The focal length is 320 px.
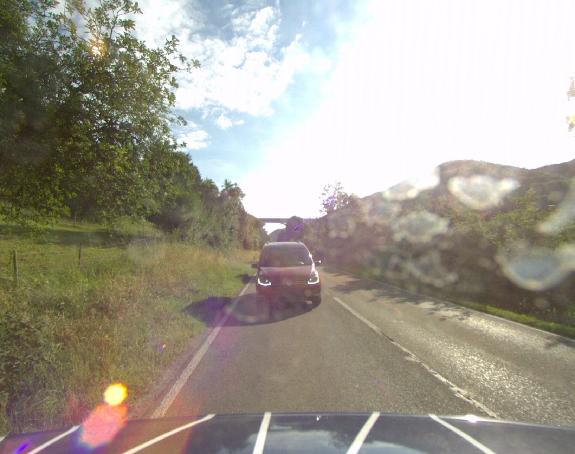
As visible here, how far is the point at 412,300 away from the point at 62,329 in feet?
30.2

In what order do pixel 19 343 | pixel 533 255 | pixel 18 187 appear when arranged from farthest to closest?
1. pixel 533 255
2. pixel 18 187
3. pixel 19 343

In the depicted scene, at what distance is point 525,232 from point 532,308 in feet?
8.63

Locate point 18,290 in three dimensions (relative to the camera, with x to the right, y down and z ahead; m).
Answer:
(-5.93, 1.39, 6.55)

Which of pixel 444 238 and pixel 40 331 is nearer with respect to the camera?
pixel 40 331

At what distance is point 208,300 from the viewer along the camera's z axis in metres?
9.16

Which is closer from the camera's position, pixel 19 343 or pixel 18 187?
pixel 19 343

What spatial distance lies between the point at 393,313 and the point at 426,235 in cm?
839

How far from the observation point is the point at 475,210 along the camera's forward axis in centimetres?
1704

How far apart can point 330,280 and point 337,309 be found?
25.8 ft

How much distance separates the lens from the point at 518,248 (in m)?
11.9

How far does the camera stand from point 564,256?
32.1ft

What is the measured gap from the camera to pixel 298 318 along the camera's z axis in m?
7.50

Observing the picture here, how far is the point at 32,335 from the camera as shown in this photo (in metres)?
3.86

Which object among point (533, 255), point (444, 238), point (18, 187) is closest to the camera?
point (18, 187)

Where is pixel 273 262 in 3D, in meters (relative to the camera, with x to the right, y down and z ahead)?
(-0.50, 1.13, 10.09)

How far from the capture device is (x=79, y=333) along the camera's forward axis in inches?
199

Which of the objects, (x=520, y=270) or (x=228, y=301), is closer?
(x=228, y=301)

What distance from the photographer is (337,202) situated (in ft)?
170

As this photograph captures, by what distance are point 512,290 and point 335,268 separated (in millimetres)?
13685

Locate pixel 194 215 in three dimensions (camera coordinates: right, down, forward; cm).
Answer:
(-731, -90, 2465)

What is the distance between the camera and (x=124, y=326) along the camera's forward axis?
6032 mm

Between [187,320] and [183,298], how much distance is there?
9.79 ft
